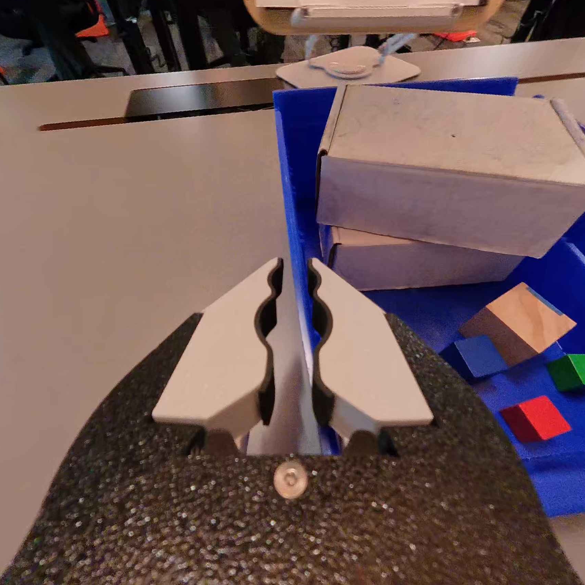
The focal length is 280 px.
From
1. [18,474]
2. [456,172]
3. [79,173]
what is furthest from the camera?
[79,173]

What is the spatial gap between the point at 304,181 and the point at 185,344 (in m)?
0.23

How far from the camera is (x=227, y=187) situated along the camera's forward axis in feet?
1.06

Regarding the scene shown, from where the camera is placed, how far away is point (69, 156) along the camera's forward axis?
35.9cm

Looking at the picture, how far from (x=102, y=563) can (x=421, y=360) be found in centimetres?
7.9

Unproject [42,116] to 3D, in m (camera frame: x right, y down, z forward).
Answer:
(-0.379, -0.268, 0.417)

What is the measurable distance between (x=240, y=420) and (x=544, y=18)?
2.68 meters

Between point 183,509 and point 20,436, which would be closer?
point 183,509

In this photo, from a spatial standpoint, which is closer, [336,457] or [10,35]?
[336,457]

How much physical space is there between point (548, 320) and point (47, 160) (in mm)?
540

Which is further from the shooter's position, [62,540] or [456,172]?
[456,172]

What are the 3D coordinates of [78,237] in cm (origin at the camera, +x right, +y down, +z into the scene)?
(-21.8, -5.6, 28.0)

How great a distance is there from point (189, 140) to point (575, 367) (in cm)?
45.9

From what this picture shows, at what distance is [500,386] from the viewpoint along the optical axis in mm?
184

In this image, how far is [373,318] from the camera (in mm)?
94

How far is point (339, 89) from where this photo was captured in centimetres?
18.6

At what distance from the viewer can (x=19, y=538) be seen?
0.505 feet

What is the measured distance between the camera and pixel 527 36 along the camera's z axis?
69.72 inches

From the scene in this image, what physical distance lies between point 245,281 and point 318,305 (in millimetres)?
34

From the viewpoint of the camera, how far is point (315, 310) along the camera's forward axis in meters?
0.11

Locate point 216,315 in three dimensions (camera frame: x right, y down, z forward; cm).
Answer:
(-2.6, 0.8, 9.5)

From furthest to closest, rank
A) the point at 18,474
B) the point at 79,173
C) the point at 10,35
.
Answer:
the point at 10,35 → the point at 79,173 → the point at 18,474

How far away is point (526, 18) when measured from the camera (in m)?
1.67
